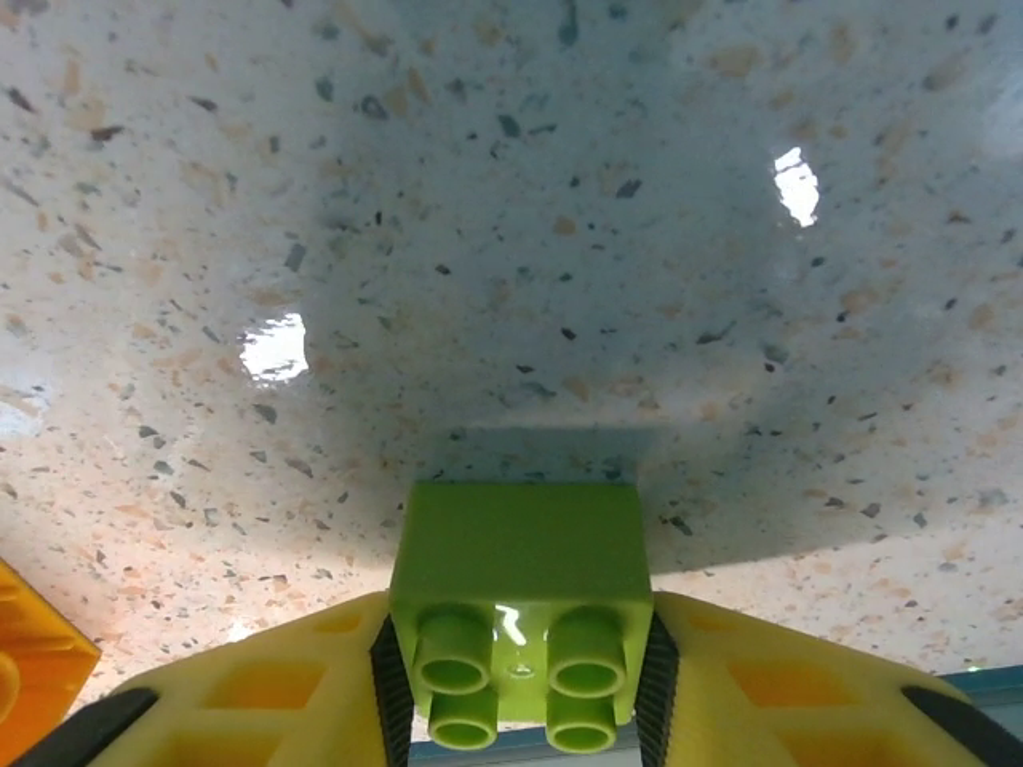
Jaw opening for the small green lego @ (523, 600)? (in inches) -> 1.2
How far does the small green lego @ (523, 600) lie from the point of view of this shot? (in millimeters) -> 75
